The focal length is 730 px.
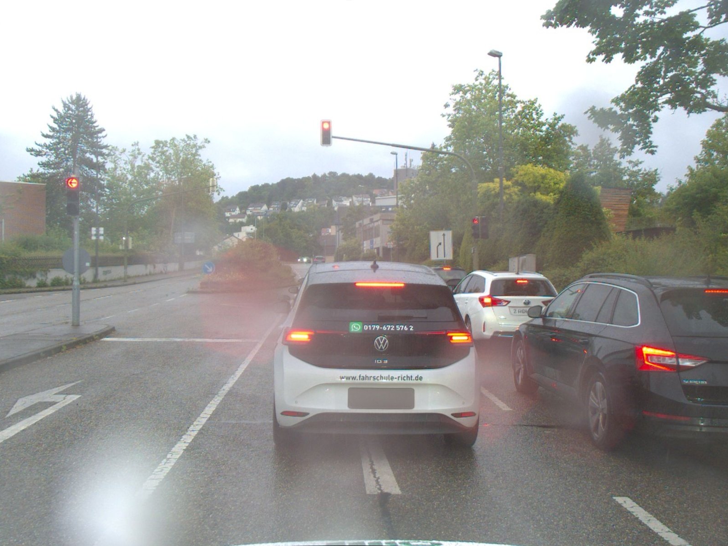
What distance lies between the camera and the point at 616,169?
77.1 m

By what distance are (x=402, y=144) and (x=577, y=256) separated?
826 cm

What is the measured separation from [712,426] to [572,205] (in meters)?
21.5

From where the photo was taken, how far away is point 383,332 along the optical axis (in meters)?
5.84

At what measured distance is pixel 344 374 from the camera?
573 centimetres

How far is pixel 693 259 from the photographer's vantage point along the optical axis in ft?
66.3

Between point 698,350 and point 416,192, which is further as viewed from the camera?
point 416,192

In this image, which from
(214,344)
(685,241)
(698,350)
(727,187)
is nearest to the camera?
(698,350)

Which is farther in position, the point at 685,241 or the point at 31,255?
the point at 31,255

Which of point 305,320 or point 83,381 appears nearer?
point 305,320

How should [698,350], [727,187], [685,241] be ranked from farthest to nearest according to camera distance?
[727,187] > [685,241] > [698,350]

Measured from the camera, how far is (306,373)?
5.77m

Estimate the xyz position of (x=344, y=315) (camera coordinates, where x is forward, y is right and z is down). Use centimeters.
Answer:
(585, -15, 33)

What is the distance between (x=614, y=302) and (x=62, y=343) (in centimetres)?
970

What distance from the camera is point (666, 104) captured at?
1557cm

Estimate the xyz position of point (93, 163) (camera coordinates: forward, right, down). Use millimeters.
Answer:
(78764, -29230, -11263)

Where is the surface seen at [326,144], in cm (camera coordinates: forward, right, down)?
(2922, -147, -490)

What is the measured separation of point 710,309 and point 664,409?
810 mm

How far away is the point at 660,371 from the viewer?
18.9ft

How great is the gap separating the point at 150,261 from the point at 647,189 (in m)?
51.4

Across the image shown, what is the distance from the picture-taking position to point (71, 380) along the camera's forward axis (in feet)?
31.7

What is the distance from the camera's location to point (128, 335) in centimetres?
1565

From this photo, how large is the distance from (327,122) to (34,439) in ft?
78.0
